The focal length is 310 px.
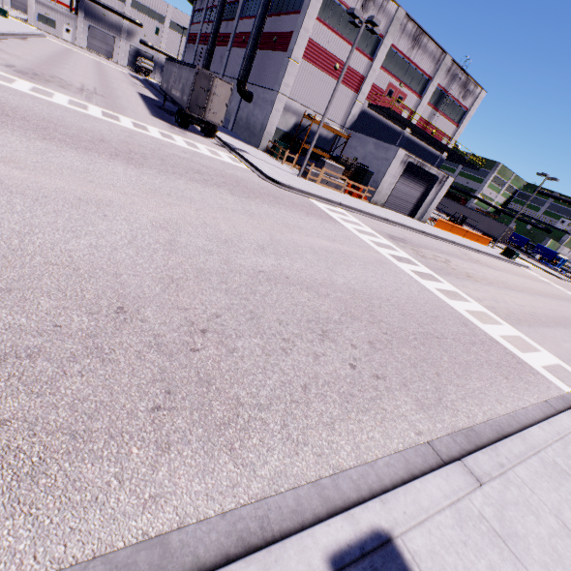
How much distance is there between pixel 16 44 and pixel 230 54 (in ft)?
68.2

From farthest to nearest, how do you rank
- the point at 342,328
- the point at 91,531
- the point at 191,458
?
the point at 342,328, the point at 191,458, the point at 91,531

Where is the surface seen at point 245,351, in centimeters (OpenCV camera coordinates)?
(-61, 100, 462)

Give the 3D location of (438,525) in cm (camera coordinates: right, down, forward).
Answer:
(156, 245, 317)

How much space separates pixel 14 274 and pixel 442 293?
42.1 feet

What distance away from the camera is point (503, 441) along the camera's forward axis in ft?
16.0

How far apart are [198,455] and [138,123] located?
1922 cm

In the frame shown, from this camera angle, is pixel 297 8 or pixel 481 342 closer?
pixel 481 342

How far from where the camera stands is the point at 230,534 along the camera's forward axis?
2.51m

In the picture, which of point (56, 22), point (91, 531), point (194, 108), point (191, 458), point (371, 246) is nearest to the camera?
point (91, 531)

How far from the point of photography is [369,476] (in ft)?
11.7

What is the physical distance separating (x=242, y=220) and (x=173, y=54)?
86828mm

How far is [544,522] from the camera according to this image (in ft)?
12.5

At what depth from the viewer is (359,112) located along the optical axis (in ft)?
103

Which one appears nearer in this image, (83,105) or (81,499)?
(81,499)

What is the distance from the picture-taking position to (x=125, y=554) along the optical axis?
2.14m

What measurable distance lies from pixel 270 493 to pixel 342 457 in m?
1.10

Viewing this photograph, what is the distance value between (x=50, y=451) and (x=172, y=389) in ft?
4.01

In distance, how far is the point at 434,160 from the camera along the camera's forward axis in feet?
131

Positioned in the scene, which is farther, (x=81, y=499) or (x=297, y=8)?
(x=297, y=8)

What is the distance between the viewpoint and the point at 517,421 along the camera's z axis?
6048mm

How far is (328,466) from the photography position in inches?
139

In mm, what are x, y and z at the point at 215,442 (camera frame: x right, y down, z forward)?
(-740, 1653, 3208)
